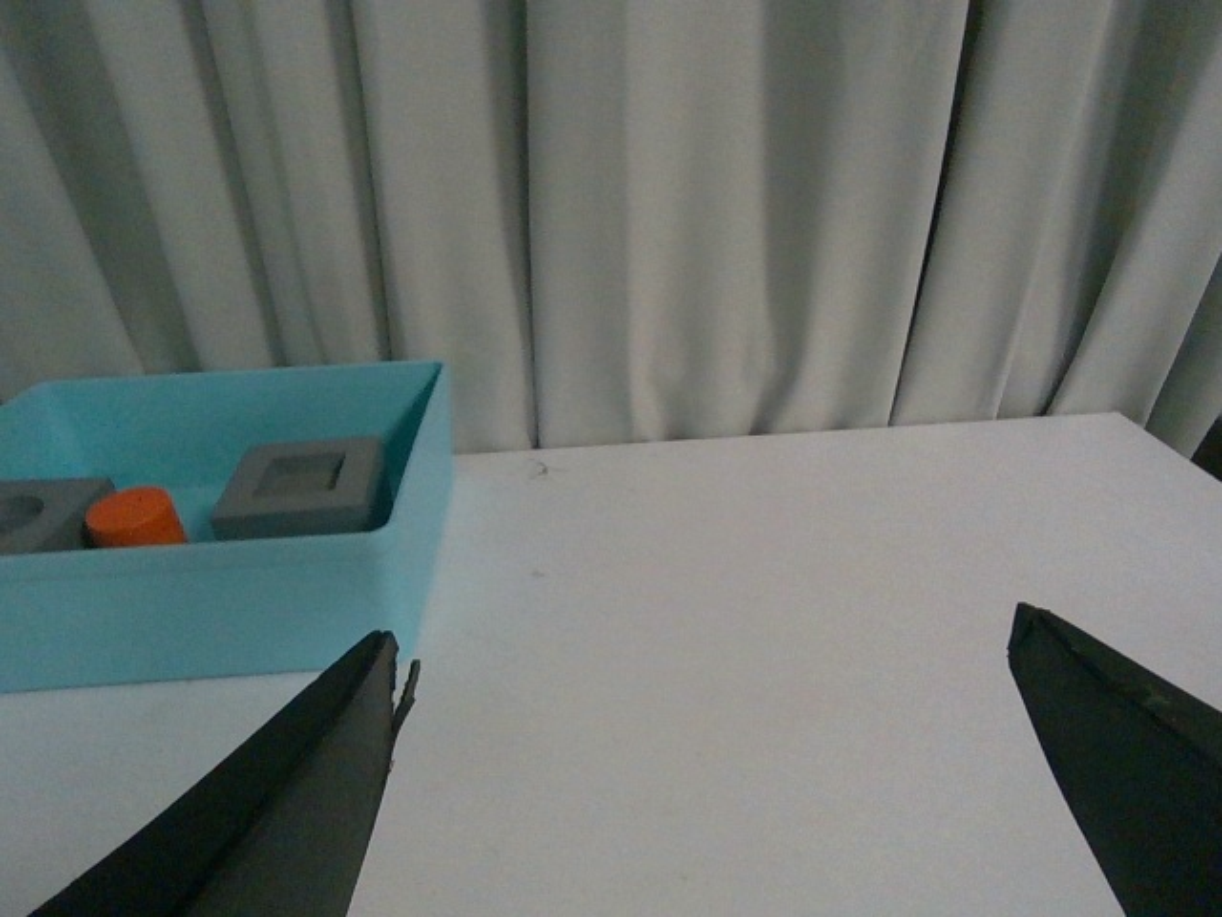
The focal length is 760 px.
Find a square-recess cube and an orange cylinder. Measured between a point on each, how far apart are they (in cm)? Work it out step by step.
Square-recess cube: at (319, 486), depth: about 48.4 cm
Orange cylinder: at (134, 516), depth: about 45.1 cm
Difference across the image: about 10.1 cm
Depth difference = 48.4 - 45.1 = 3.3 cm
Total distance = sqrt(difference across the image^2 + depth difference^2) = sqrt(10.1^2 + 3.3^2) = 10.6 cm
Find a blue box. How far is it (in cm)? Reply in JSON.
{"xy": [73, 629], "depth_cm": 41.4}
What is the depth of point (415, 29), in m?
0.489
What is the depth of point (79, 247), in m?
0.550
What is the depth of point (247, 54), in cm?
48.9
